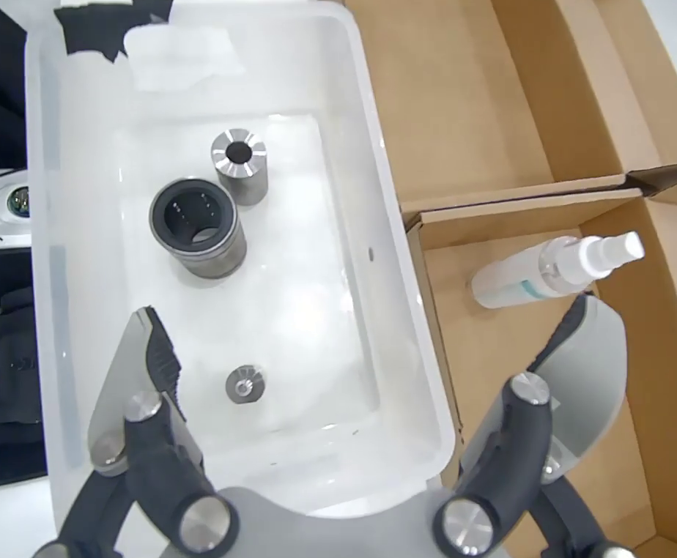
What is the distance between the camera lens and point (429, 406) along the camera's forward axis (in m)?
0.20

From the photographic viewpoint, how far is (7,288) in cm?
53.8

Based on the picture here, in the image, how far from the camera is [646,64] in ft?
1.34

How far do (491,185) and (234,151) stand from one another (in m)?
0.23

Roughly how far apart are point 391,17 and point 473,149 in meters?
0.16

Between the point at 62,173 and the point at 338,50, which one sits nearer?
the point at 62,173

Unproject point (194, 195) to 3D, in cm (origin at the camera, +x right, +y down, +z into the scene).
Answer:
(-9.5, -5.3, 23.0)

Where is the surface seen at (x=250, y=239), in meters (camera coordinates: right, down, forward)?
(-0.074, -0.031, 0.290)

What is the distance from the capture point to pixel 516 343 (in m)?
0.30

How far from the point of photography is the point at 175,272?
276 millimetres

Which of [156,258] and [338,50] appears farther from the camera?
[156,258]

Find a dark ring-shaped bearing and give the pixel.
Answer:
(198, 225)

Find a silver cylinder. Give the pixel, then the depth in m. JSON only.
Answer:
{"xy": [239, 164], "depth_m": 0.248}

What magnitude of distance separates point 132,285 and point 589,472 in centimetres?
41.9

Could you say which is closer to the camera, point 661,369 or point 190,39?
point 190,39

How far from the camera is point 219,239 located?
21.6cm

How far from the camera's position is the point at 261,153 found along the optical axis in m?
0.25

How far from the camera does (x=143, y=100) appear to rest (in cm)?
27.0

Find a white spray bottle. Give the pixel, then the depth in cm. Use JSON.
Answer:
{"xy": [556, 270], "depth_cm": 21.2}

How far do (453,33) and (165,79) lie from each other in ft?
0.96
